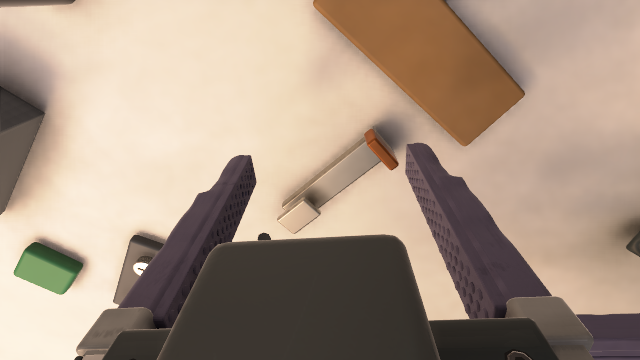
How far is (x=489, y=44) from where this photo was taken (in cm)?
20.2

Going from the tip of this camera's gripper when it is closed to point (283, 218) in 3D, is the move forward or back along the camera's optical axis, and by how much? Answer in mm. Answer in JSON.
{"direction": "forward", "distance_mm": 76}

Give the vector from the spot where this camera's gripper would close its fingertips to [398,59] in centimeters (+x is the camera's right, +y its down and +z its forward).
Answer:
(4.3, -6.5, 2.7)

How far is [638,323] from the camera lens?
19.5 centimetres

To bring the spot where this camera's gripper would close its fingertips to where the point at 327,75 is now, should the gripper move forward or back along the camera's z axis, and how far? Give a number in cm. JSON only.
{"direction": "forward", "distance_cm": 4.3}

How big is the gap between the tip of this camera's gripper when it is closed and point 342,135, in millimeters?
70

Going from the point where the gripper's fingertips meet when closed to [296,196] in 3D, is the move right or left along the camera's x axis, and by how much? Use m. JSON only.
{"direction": "left", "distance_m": 0.023}

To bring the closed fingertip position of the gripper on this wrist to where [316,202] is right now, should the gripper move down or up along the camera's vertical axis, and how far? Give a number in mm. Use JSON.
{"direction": "down", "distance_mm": 26}

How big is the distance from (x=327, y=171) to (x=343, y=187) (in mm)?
19

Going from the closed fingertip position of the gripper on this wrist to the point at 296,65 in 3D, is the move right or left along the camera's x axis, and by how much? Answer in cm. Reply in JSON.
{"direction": "left", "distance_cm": 2.0}

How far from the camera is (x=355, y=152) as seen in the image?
0.758ft

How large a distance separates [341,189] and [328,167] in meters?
0.021

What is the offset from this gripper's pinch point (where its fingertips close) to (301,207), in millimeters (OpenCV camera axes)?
(-18, 29, 71)

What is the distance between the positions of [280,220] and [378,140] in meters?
0.096

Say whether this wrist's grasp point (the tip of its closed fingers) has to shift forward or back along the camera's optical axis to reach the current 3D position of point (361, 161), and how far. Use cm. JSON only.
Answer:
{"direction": "forward", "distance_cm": 6.6}

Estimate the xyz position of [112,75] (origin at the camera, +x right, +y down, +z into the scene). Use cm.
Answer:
(-13.7, -6.9, 21.2)

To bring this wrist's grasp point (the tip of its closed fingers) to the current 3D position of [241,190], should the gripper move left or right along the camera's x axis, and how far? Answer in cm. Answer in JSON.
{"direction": "left", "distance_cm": 4.1}

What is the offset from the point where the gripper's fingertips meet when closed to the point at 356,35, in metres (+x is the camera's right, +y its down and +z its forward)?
(0.017, -0.077, 0.020)

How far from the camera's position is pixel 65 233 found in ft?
0.913

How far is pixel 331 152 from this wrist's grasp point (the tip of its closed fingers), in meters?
0.072
